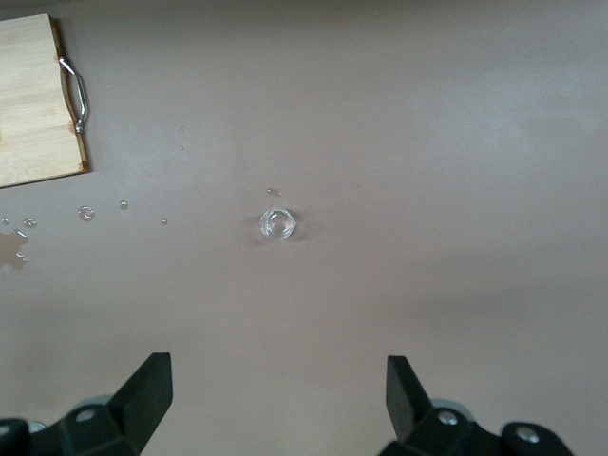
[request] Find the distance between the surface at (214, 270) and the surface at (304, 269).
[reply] 5.9 inches.
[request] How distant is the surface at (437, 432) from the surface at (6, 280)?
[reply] 29.5 inches.
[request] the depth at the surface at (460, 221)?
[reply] 23.4 inches.
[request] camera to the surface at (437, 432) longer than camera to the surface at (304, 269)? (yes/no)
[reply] No.
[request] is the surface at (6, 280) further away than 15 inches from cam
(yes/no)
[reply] Yes.
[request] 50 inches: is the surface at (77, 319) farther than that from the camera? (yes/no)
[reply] No.
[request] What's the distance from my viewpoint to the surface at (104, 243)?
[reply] 23.8 inches.
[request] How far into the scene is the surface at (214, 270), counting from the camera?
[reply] 23.9 inches.
